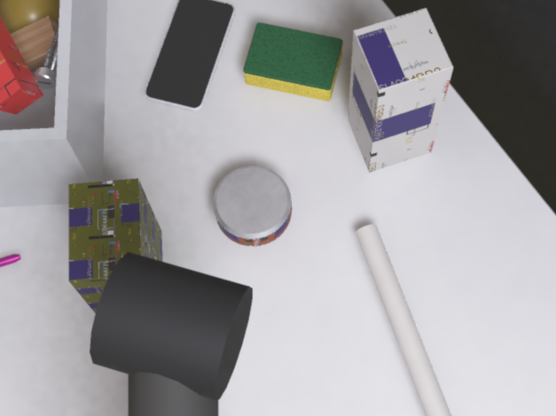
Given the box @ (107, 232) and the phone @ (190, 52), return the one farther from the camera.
The phone
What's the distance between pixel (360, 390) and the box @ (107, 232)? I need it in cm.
31.2 centimetres
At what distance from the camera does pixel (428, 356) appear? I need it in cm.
105.1 centimetres
